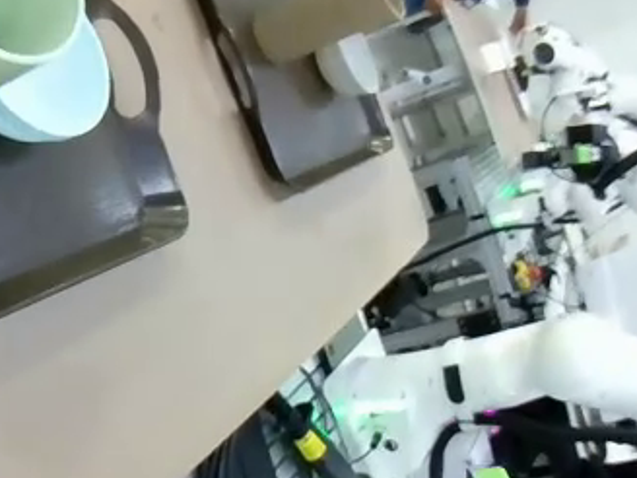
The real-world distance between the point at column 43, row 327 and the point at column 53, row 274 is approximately 3.4 cm.
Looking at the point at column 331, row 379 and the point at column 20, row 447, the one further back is the point at column 331, row 379.
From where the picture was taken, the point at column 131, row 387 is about 46.5 cm away.
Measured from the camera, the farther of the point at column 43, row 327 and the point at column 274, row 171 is the point at column 274, row 171.
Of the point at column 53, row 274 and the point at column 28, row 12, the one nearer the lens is the point at column 28, row 12.
